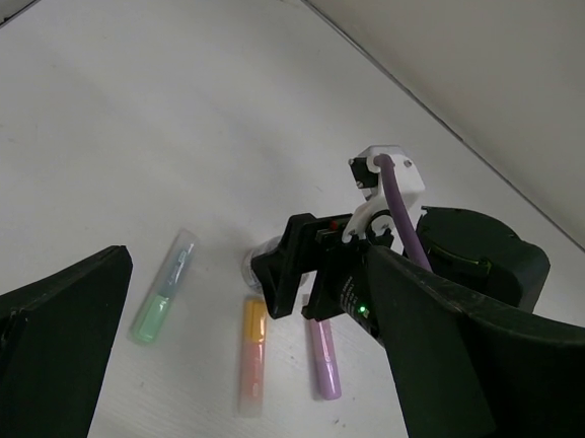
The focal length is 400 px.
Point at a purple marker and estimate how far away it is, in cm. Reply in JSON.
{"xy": [319, 329], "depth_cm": 45.7}
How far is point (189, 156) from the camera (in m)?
0.463
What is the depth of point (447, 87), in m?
0.661
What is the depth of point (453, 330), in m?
0.084
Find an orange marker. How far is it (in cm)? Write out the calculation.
Location: (252, 362)
Edge pixels: (249, 417), (256, 298)
Size in the image = √((256 − 249)² + (417 − 298)²) = 119 px
Physical size ≈ 11.8 cm
Distance = focal length × physical size ÷ size in the image = 400 × 11.8 ÷ 119 = 39.7 cm
